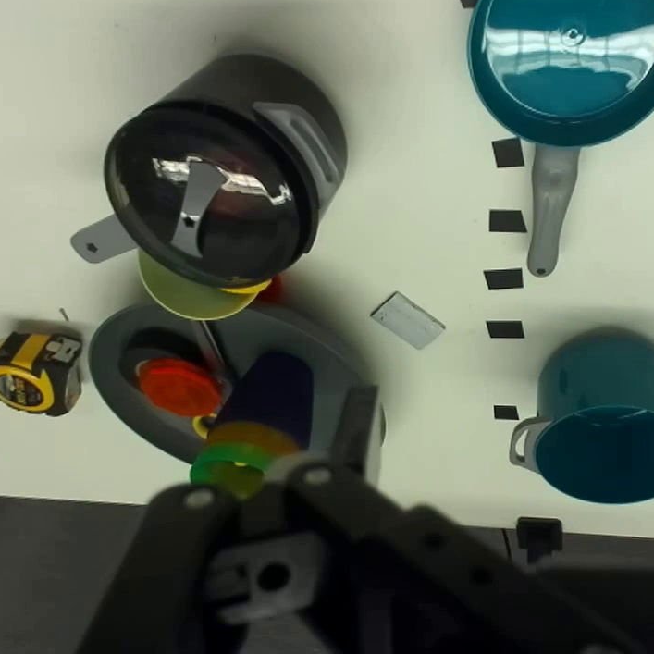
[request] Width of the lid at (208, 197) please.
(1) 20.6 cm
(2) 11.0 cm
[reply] 2
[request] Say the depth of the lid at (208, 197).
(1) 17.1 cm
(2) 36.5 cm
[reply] 2
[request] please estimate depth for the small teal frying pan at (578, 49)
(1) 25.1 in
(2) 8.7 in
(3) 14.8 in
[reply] 3
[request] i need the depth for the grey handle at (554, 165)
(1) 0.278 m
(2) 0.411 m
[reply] 2
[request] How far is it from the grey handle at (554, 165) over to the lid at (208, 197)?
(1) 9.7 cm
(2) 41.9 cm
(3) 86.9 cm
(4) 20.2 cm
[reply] 4
